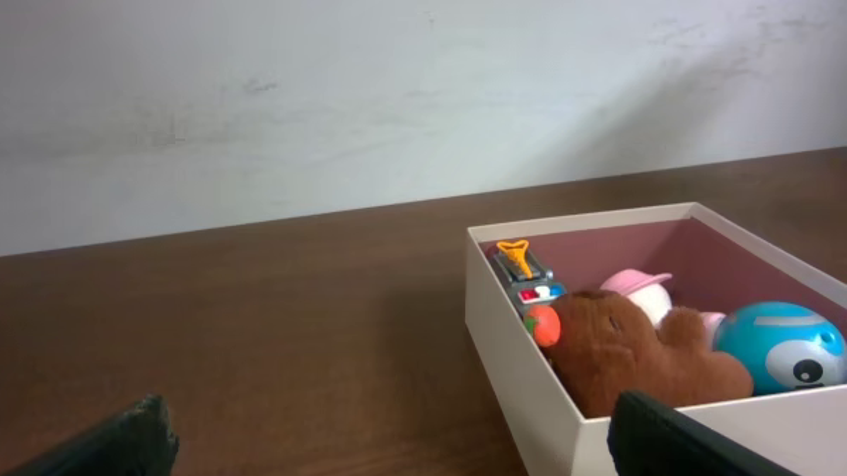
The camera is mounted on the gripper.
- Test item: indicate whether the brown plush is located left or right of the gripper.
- right
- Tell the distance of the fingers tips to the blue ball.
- Estimated at 26 centimetres.
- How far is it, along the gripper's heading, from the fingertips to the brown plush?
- About 13 centimetres along the axis.
